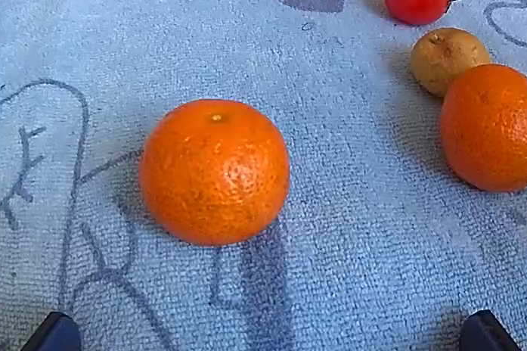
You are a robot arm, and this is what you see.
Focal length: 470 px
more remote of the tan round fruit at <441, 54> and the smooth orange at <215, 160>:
The tan round fruit
